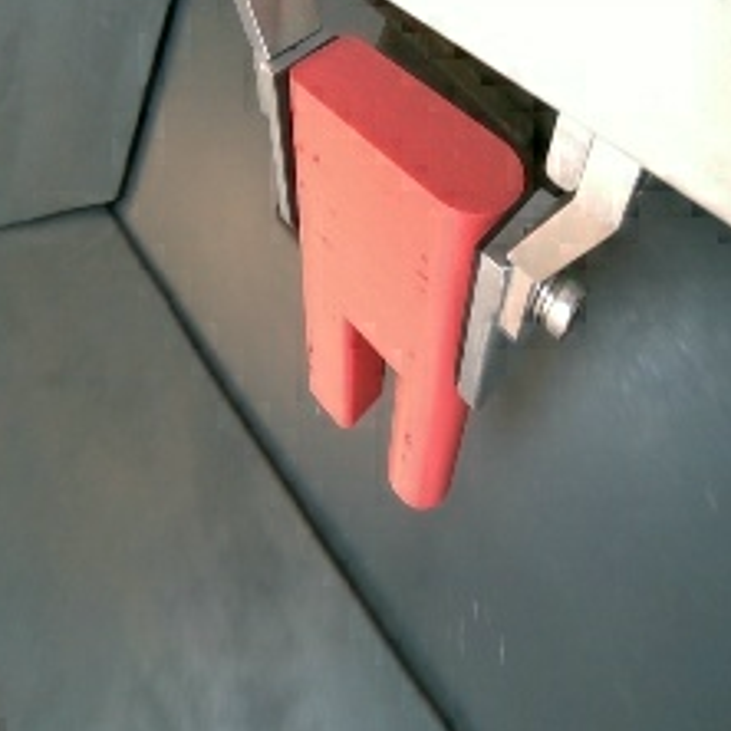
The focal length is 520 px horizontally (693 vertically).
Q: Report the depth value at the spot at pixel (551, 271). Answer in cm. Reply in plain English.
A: Looking through the camera, the spot at pixel (551, 271) is about 9.9 cm away.
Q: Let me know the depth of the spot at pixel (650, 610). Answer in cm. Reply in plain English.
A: Along the camera's viewing axis, the spot at pixel (650, 610) is 24.1 cm out.
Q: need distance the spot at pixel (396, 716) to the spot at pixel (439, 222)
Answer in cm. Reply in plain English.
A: The estimated distance from the spot at pixel (439, 222) to the spot at pixel (396, 716) is 26.1 cm.
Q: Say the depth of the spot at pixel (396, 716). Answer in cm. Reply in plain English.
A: In this image, the depth of the spot at pixel (396, 716) is roughly 30.0 cm.
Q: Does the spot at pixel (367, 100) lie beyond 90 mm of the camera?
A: yep
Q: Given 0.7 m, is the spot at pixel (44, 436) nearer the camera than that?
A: yep
